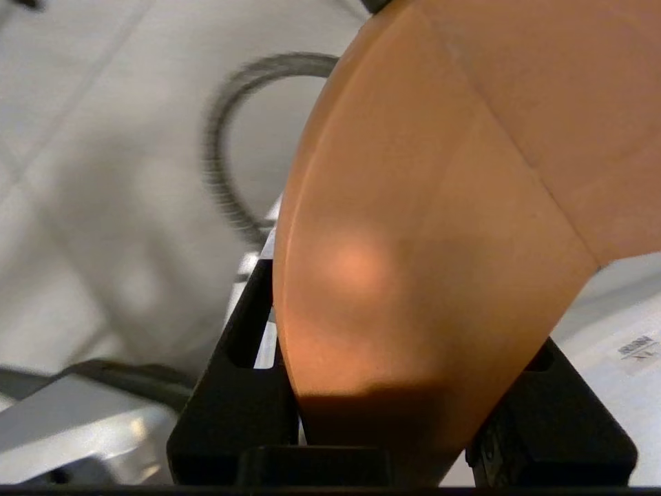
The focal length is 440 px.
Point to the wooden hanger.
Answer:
(443, 227)

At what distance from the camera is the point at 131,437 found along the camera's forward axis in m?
0.410

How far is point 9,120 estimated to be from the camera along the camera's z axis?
0.855 meters

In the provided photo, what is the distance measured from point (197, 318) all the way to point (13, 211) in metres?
0.458

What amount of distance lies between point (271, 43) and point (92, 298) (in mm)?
521

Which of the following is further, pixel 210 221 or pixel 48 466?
pixel 210 221

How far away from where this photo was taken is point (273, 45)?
0.670 m

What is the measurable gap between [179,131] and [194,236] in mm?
178

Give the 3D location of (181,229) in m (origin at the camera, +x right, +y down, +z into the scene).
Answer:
(-0.241, -0.028, 0.719)

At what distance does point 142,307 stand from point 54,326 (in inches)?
7.62

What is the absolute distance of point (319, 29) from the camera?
2.112 feet

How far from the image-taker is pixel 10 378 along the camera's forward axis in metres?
0.507

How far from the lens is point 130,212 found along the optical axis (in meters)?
0.753

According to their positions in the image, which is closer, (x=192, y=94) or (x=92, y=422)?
(x=92, y=422)

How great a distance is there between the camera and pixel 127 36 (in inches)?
29.71

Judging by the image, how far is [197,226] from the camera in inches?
27.91

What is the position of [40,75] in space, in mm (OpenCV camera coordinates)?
(-543, -322, 829)
